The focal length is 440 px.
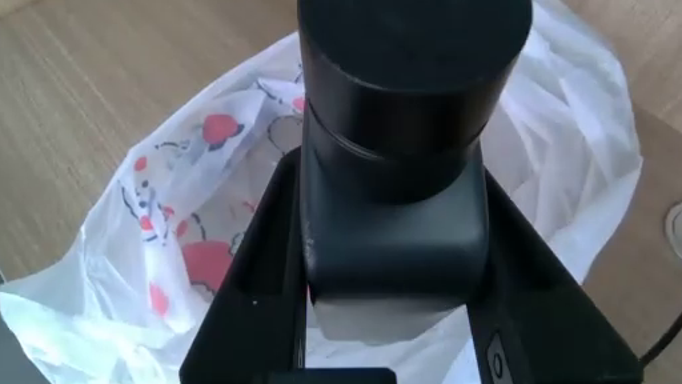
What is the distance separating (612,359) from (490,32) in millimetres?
54

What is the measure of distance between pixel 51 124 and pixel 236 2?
20.4 cm

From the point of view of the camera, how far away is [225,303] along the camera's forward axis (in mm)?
79

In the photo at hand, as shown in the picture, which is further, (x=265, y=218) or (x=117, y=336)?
(x=117, y=336)

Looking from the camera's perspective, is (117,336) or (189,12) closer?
(117,336)

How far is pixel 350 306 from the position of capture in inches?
3.67

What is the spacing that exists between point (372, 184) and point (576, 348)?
4.2 cm

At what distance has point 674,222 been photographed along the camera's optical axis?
314mm

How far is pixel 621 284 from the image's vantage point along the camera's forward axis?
29.5 centimetres

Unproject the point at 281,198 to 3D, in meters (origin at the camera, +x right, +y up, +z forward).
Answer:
(-0.015, -0.001, 0.105)

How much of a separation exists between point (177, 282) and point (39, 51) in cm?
31.1

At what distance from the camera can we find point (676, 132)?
0.350 meters

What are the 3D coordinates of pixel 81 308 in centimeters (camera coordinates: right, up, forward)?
(-11.4, -5.1, 19.0)

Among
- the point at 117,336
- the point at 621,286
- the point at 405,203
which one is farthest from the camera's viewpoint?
the point at 621,286

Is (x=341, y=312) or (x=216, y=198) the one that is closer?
(x=341, y=312)

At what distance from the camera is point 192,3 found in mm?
427

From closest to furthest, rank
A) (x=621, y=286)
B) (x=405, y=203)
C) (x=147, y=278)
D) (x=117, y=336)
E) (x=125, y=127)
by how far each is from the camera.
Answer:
(x=405, y=203) → (x=117, y=336) → (x=147, y=278) → (x=621, y=286) → (x=125, y=127)

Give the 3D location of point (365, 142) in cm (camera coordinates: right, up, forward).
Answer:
(0.3, 0.7, 6.2)

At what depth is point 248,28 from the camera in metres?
0.407

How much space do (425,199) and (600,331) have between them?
0.118ft

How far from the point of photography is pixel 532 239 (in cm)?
9.0

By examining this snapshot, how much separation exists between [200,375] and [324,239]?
0.097 feet

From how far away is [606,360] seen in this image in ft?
0.224
